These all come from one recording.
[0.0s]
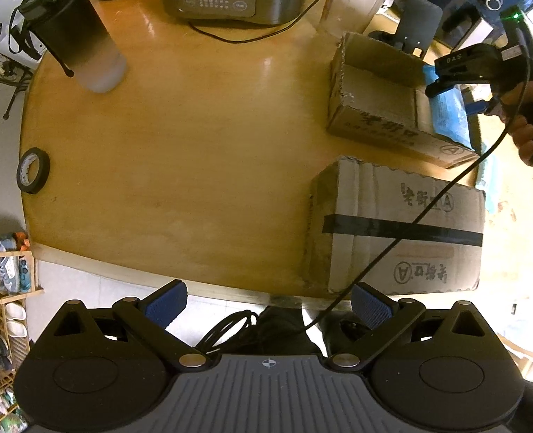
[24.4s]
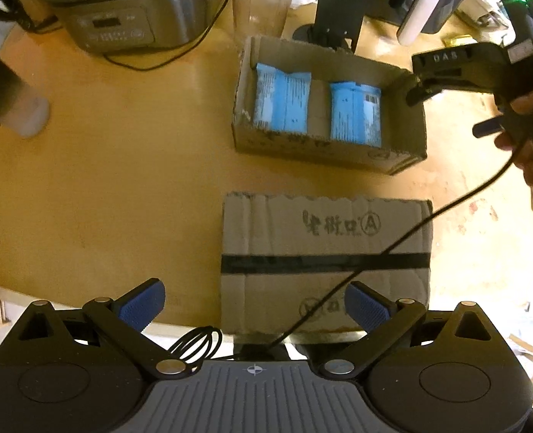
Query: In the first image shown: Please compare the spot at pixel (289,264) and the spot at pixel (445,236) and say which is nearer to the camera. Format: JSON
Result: {"result": "spot at pixel (445,236)"}
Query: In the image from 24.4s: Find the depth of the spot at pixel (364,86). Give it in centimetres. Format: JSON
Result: {"result_cm": 34.9}
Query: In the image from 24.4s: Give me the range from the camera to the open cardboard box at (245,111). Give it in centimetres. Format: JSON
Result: {"result_cm": 27.2}
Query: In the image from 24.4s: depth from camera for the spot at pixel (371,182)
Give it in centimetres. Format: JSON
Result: {"result_cm": 35.2}
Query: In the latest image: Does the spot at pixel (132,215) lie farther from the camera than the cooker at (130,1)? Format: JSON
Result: {"result": true}
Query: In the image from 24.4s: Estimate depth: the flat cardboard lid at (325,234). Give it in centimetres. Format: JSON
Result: {"result_cm": 25.4}
